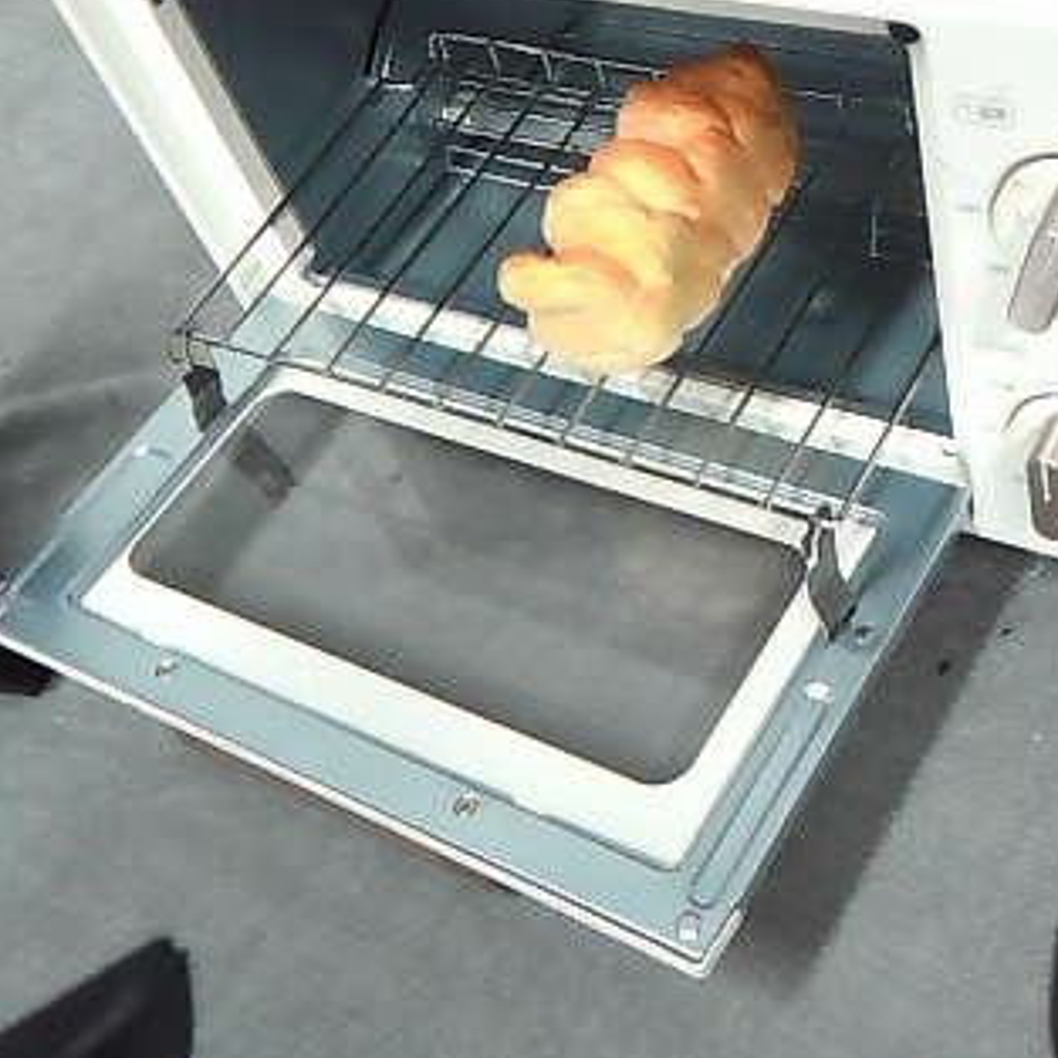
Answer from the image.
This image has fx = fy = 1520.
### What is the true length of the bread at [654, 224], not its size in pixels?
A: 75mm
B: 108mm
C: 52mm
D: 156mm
B

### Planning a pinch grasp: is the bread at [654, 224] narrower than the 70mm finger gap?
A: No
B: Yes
B

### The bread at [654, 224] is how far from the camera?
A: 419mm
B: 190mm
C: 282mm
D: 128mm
A

